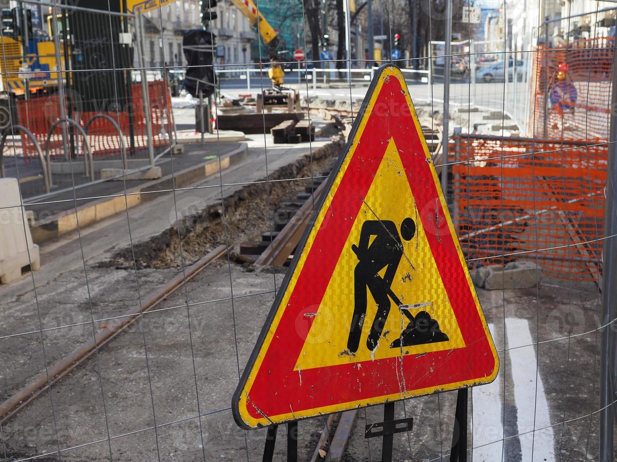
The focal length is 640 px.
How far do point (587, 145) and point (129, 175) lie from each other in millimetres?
8978

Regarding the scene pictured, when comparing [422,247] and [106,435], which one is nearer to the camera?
[422,247]

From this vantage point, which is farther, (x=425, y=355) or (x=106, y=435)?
(x=106, y=435)

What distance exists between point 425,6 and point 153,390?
67.2ft

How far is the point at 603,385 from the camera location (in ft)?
9.38

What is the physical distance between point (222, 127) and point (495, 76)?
861 centimetres

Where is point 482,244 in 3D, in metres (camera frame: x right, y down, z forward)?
(1.97, 0.16, 7.30)

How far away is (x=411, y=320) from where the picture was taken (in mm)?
2150

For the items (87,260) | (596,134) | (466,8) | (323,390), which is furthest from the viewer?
(466,8)

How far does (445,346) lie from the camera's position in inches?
86.5

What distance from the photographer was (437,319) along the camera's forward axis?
2197 mm

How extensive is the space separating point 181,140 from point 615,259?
13539mm

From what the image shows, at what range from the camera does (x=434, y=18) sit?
2023cm

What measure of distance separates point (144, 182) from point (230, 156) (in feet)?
9.46

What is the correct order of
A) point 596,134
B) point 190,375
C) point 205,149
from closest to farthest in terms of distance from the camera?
1. point 190,375
2. point 596,134
3. point 205,149

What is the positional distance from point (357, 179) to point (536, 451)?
7.49 feet

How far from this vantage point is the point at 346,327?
2.06m

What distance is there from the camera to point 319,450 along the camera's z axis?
3410 mm

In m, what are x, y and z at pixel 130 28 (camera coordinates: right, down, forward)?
(-4.07, -4.62, 14.70)

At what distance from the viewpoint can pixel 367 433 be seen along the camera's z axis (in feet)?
7.11

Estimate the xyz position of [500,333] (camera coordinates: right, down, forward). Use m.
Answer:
(1.54, 0.82, 5.16)

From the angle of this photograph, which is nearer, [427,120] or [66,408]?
[66,408]

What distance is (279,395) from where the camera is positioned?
1.99 m
